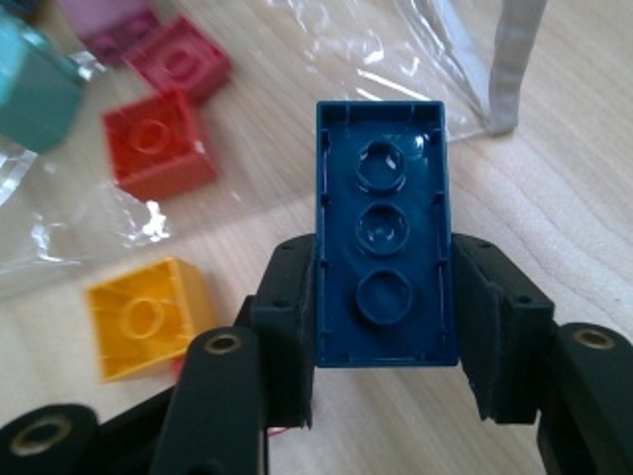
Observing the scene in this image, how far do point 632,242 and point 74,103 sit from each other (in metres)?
0.23

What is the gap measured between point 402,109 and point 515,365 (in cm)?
6.9

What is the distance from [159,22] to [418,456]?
197 millimetres

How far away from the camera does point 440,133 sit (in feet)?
0.36

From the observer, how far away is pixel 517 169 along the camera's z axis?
0.505ft

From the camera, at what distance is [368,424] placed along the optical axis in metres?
0.14

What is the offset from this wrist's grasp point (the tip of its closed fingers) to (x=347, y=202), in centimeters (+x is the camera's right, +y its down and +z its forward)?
(-0.9, -1.5, -0.2)

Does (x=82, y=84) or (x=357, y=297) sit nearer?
(x=357, y=297)

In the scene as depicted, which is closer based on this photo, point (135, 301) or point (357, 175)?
point (357, 175)

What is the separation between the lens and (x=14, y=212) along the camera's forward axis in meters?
0.19

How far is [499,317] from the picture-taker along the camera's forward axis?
2.82 inches

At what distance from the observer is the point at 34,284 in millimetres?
175

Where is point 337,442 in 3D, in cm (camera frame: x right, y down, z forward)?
(0.7, 6.7, 14.1)

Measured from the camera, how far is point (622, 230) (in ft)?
0.47

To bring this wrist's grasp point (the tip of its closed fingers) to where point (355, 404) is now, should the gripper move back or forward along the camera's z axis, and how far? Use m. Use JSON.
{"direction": "forward", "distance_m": 0.031}

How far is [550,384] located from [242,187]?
13.1cm

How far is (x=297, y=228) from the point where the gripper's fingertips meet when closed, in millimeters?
57

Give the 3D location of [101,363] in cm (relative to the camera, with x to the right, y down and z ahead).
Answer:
(-6.6, 3.9, 13.7)

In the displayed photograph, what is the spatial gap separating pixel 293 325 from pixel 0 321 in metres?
0.16

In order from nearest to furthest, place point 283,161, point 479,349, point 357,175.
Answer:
point 479,349, point 357,175, point 283,161

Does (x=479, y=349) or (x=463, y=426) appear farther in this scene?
(x=463, y=426)

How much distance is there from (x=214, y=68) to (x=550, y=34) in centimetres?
13.6

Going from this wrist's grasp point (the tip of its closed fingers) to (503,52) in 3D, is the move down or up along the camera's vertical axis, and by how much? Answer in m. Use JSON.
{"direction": "up", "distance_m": 0.061}

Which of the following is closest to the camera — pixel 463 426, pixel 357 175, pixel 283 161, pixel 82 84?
pixel 357 175

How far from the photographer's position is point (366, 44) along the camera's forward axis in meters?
0.18

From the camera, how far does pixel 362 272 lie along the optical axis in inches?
4.03

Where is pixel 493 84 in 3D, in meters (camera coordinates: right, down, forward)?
(0.060, -0.052, 0.140)
